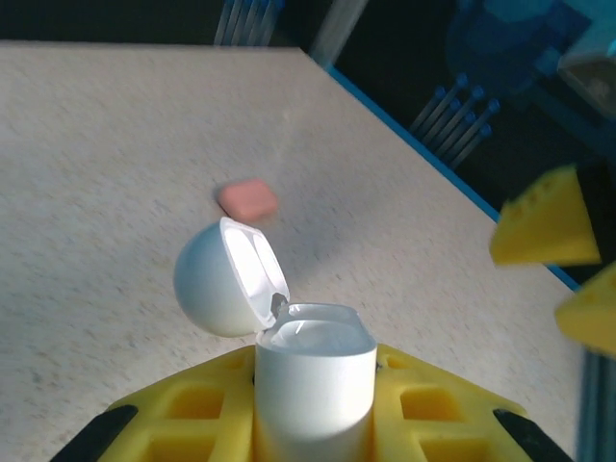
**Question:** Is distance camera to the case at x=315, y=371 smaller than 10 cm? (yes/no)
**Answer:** Yes.

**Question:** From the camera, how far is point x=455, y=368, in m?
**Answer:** 0.381

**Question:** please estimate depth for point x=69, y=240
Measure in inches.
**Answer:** 11.3

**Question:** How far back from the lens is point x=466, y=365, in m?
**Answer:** 0.390

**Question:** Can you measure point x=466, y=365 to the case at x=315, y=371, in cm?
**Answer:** 39.0

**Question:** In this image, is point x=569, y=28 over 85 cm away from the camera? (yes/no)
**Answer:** No.

